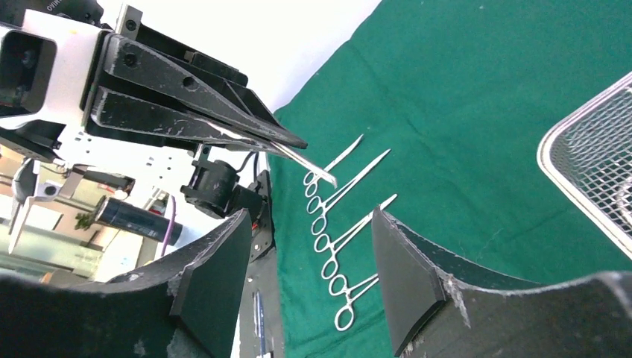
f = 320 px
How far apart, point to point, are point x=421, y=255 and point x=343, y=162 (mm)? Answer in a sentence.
They're about 403 mm apart.
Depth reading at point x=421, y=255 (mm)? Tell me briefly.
90 mm or so.
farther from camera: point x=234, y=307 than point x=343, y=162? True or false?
false
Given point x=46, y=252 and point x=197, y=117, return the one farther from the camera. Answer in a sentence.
I think point x=46, y=252.
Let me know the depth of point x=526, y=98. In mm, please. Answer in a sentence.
Point x=526, y=98 sits about 313 mm away.
